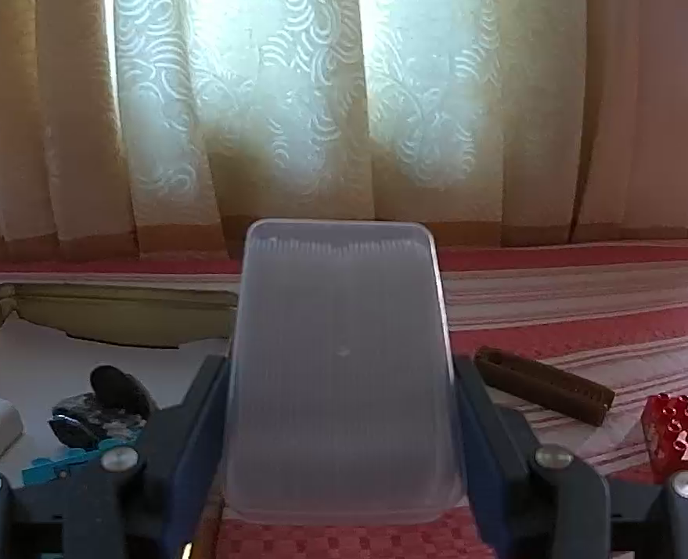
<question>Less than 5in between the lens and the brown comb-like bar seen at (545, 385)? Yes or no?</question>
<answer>no</answer>
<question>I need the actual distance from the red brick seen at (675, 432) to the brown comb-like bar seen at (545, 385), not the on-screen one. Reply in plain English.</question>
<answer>Going straight from the red brick seen at (675, 432) to the brown comb-like bar seen at (545, 385) covers 3.5in.</answer>
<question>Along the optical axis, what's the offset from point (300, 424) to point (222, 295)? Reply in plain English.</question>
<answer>Taking point (300, 424) as the reference, point (222, 295) is farther away by 8.0in.</answer>
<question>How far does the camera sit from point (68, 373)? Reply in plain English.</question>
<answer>Point (68, 373) appears at a camera distance of 10.8in.</answer>
